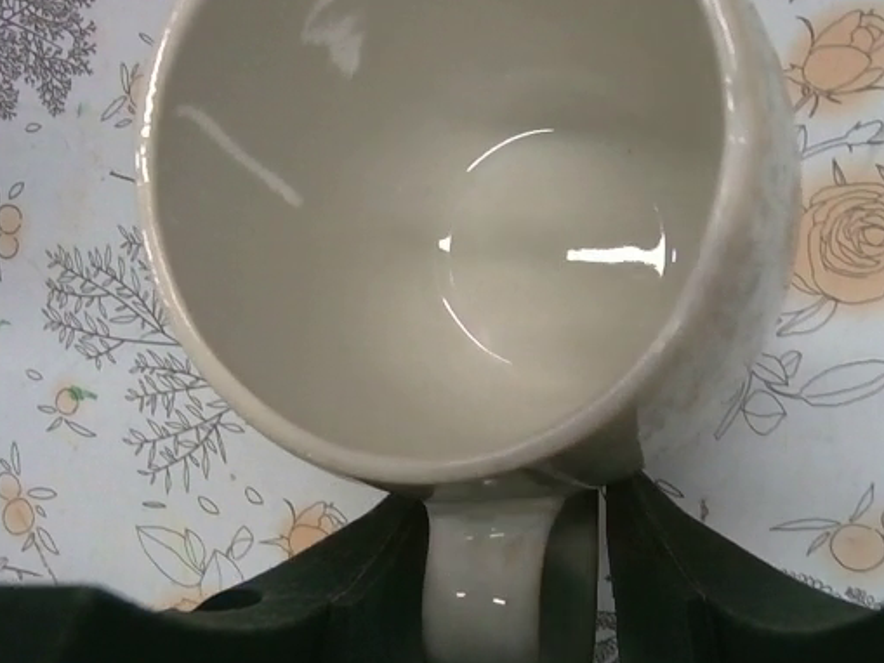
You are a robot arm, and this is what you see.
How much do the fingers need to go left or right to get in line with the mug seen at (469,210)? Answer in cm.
Left by 1.2 cm

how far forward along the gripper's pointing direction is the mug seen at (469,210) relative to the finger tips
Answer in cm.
3.6 cm

